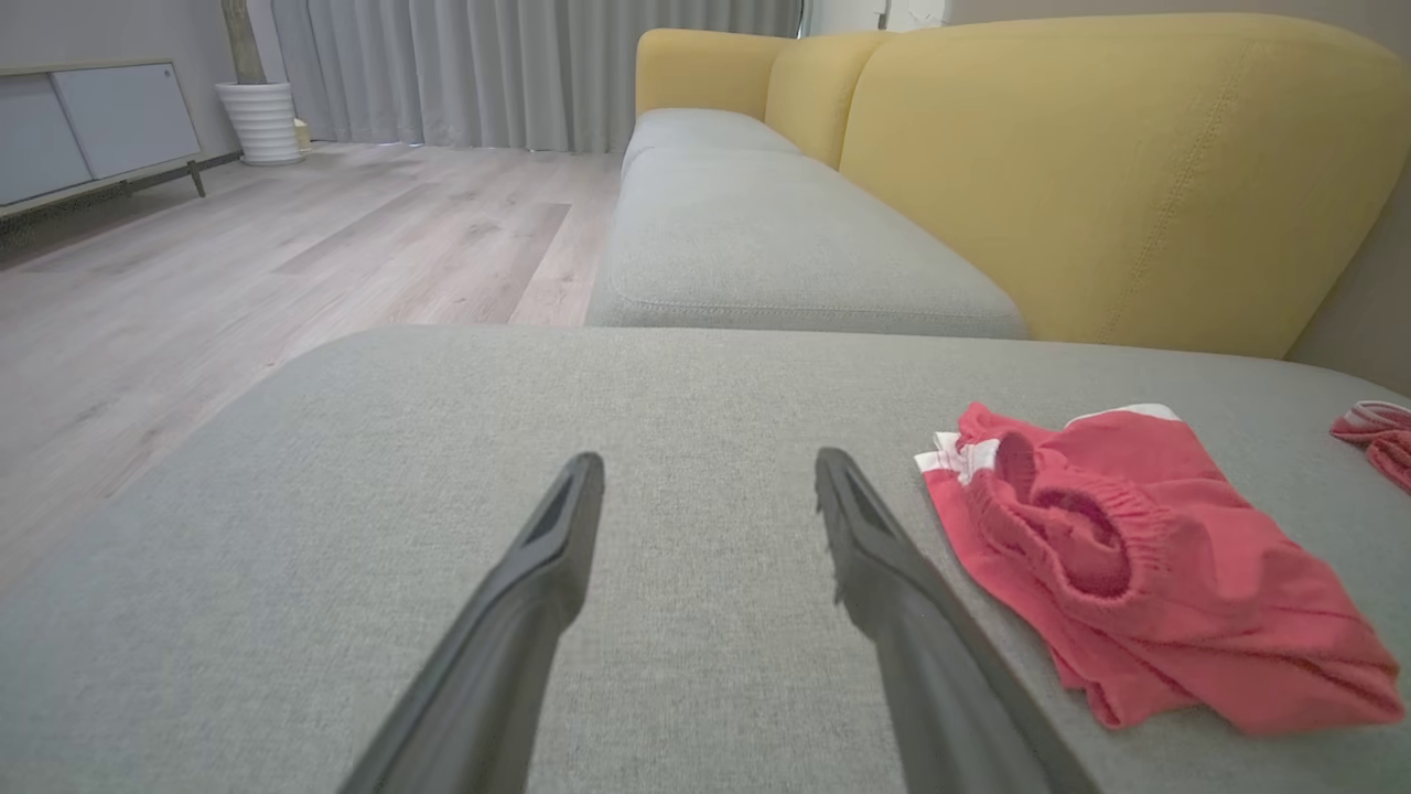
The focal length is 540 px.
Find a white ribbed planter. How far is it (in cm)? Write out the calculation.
Pixel: (262, 121)
Opposite edges: (233, 127), (295, 116)
Apparent size = √((295 − 233)² + (127 − 116)²) = 63 px
Real size ≈ 28.5 cm
Depth = focal length × real size ÷ apparent size = 540 × 28.5 ÷ 63 = 244.3 cm
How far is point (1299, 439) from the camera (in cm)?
36.7
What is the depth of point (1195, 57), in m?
0.529
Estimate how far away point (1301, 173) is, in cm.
52.2
